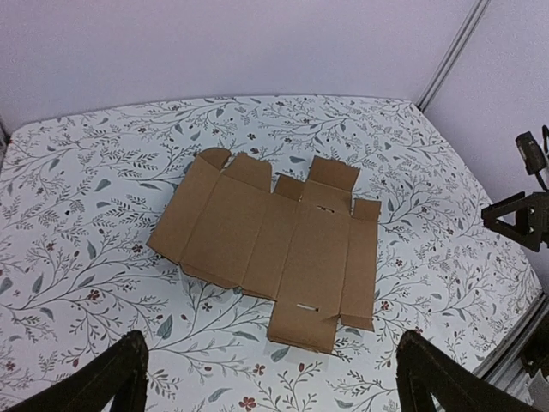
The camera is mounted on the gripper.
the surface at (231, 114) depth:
58.9 cm
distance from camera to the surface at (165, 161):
47.7 cm
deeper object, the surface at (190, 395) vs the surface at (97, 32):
the surface at (97, 32)
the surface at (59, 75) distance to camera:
42.1 cm
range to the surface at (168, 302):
34.4 cm
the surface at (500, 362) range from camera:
37.3 cm
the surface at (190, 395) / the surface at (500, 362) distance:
53.6 cm
